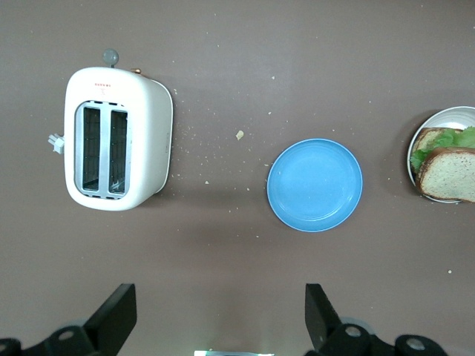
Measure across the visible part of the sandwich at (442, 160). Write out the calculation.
Real span ≈ 14.5 cm
Opposite edges: (442, 127), (442, 199)
Apparent span = 199 - 127 = 72 px
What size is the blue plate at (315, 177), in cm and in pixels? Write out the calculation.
Real span ≈ 19.7 cm
Opposite edges: (267, 185), (361, 185)
Apparent span = 361 - 267 = 94 px
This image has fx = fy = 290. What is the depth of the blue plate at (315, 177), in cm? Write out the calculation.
Depth = focal length * real span / apparent span = 290 * 19.7 / 94 = 60.8 cm
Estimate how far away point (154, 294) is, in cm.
67.3
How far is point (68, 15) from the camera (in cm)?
55.1
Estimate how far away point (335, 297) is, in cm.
67.6
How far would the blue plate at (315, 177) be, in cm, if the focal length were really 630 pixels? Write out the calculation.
Depth = focal length * real span / apparent span = 630 * 19.7 / 94 = 132.0 cm
